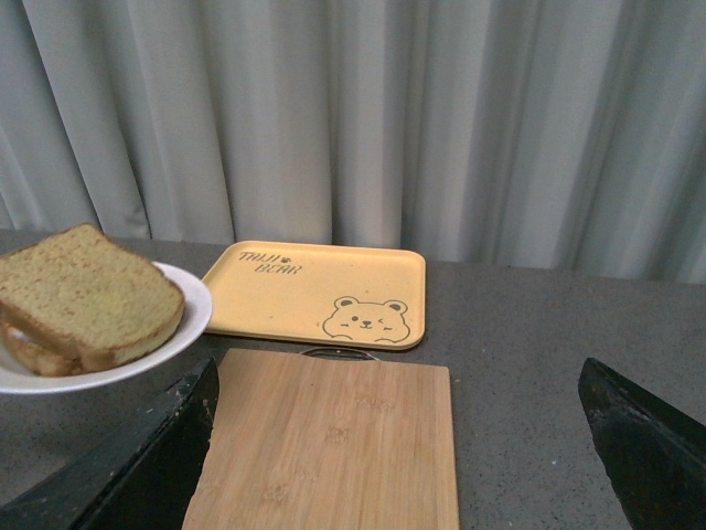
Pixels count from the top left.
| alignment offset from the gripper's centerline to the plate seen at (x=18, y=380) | 255mm left / 160mm down |
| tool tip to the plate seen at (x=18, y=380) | 341mm |
